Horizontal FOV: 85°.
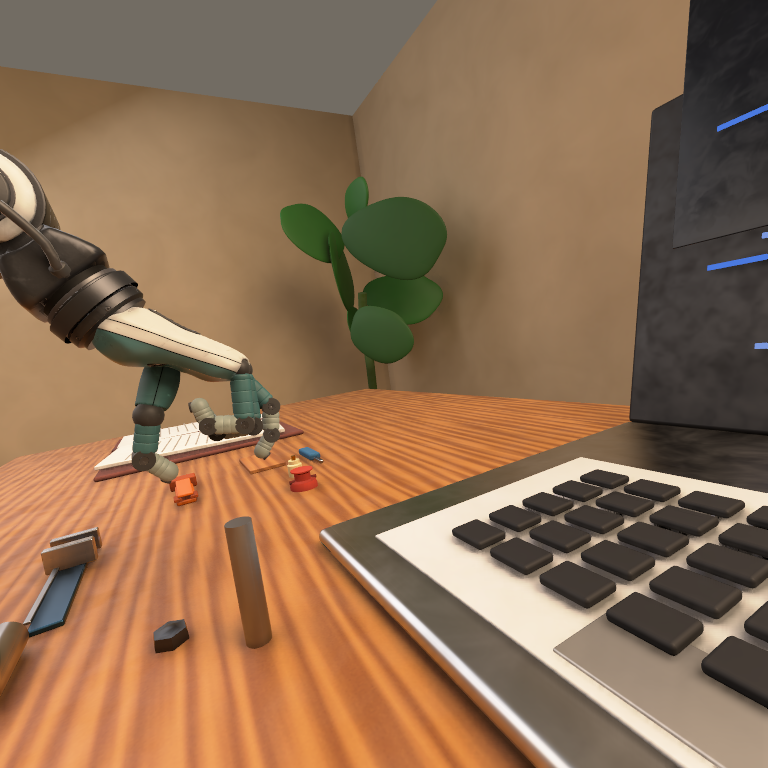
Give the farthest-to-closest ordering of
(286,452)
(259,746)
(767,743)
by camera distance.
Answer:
(286,452) > (259,746) > (767,743)

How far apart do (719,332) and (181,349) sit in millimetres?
710

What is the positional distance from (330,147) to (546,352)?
7.497 feet

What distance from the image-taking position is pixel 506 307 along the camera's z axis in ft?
7.030

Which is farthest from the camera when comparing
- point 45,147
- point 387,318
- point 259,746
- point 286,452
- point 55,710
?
point 45,147

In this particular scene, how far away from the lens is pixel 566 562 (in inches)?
12.30

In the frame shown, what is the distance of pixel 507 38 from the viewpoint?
186.6 cm

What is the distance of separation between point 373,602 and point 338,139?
11.324 feet

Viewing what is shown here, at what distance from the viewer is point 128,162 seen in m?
2.506

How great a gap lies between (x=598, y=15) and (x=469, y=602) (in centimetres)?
205.4

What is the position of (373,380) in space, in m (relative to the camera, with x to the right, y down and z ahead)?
(-0.060, -0.020, 2.367)

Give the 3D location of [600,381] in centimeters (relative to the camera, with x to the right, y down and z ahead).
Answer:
(90.9, -1.0, 175.3)

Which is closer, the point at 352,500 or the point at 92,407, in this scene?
the point at 352,500

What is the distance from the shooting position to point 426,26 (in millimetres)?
2307

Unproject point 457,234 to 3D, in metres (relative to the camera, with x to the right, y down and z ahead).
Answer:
(0.418, -0.850, 2.373)

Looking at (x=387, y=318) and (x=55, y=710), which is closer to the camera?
(x=55, y=710)

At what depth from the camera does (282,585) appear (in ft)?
1.294

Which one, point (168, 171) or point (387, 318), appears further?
point (168, 171)

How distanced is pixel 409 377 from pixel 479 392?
763 millimetres

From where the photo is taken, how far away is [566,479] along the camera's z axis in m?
0.499

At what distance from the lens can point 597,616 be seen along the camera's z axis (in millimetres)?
266

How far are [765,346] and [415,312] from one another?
6.360 ft

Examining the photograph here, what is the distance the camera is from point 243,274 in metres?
2.828
